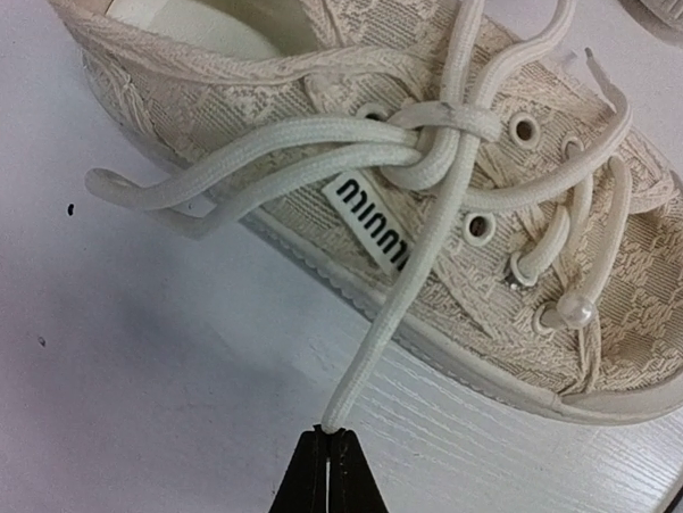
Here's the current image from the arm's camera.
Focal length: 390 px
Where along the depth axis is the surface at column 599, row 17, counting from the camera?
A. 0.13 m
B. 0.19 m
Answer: A. 0.13 m
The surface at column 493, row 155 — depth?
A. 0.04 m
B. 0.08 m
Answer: B. 0.08 m
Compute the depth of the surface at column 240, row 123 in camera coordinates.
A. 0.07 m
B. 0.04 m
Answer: A. 0.07 m
